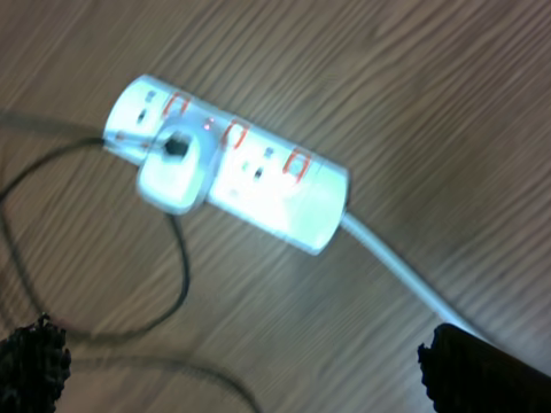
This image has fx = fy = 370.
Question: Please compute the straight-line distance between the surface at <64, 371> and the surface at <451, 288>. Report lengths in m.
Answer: The segment joining the surface at <64, 371> and the surface at <451, 288> has a length of 0.283 m.

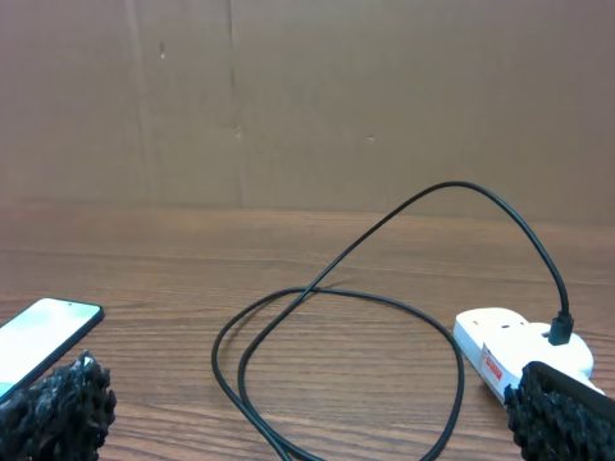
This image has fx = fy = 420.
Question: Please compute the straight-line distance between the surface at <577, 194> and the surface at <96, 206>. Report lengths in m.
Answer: The segment joining the surface at <577, 194> and the surface at <96, 206> has a length of 0.722 m.

